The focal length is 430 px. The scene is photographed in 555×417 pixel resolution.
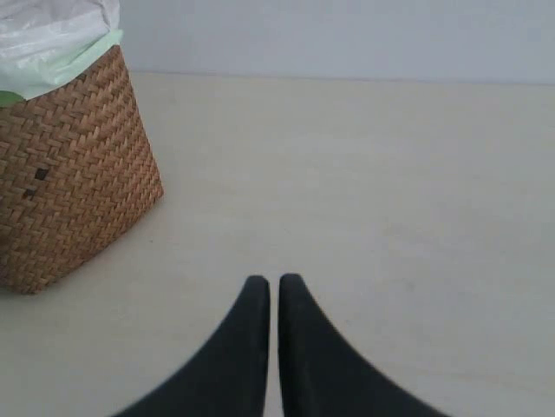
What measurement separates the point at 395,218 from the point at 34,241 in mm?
305

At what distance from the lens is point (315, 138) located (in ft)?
1.736

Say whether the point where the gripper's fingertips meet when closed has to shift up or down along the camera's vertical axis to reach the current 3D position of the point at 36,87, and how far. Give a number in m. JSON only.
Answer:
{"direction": "up", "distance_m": 0.100}

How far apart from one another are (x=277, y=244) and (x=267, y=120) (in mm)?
242

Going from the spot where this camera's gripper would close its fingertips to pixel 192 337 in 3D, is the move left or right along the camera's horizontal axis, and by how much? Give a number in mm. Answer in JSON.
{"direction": "left", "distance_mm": 61}

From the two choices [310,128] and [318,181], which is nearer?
[318,181]

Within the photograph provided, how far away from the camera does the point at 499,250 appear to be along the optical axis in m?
0.360

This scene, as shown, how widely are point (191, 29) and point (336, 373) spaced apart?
27.28 inches

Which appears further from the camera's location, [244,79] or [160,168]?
[244,79]

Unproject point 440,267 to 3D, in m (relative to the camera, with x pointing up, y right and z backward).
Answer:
(-0.062, 0.133, -0.350)

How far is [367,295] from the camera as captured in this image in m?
0.332

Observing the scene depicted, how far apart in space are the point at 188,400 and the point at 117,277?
330 mm

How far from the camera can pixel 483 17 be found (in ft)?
1.855

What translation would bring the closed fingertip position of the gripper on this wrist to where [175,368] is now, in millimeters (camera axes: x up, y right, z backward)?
(-90, -68, -174)

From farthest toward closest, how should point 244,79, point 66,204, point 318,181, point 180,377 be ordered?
1. point 244,79
2. point 318,181
3. point 66,204
4. point 180,377

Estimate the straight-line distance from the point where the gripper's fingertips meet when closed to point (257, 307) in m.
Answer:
0.025

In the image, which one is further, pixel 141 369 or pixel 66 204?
pixel 66 204

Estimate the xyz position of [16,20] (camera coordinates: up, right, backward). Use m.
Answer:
(0.101, -0.154, -0.255)

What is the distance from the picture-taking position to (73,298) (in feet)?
1.152

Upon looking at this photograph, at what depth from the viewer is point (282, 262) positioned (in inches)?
14.38

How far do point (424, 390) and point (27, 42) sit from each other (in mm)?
328

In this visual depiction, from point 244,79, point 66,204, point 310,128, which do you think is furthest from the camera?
point 244,79

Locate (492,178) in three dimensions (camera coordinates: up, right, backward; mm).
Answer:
(12, 221, -439)

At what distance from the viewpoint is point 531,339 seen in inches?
11.56

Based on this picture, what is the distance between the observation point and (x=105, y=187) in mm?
363

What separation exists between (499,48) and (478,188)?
0.867ft

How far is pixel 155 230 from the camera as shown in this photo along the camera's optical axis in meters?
0.411
